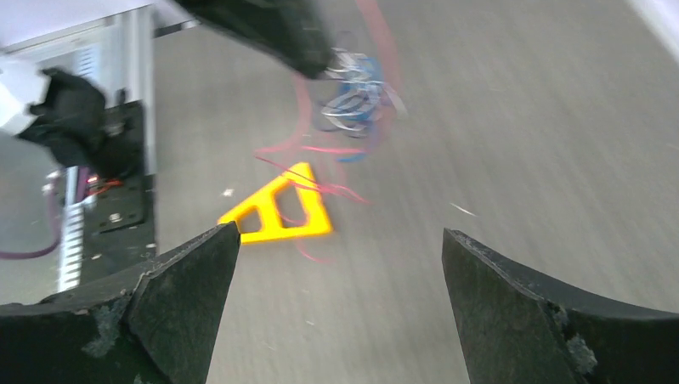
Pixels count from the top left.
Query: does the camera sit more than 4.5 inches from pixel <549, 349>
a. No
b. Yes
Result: a. No
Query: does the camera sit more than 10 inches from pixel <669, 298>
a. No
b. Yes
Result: b. Yes
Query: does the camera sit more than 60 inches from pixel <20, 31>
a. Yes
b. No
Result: b. No
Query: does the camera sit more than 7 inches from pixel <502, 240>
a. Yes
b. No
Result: a. Yes
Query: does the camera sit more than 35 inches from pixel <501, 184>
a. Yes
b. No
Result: b. No
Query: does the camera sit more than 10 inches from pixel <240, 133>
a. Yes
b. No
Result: a. Yes
